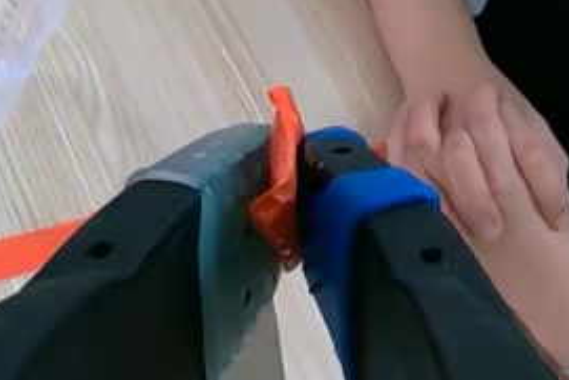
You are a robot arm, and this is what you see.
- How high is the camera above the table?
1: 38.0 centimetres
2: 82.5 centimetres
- 1
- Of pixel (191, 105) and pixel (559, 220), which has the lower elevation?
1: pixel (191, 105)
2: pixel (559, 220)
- 1
